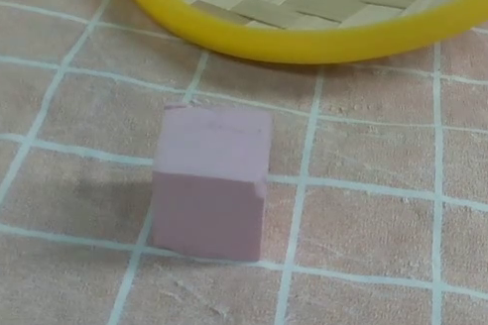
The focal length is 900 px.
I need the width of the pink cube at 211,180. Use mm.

34mm

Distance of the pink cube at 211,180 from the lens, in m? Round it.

0.26m

